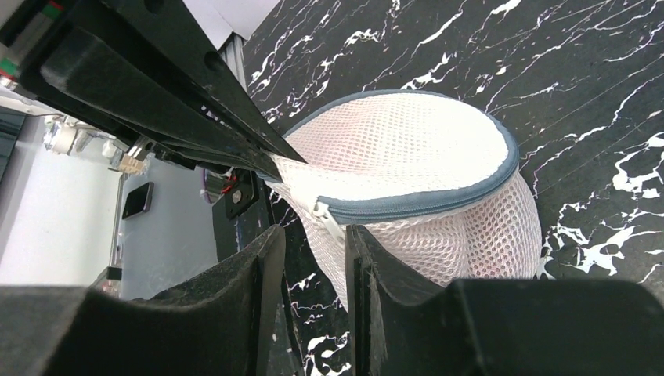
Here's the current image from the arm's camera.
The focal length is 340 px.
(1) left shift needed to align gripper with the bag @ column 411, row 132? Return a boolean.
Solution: False
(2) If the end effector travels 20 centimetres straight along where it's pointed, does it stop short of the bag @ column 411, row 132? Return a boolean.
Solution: False
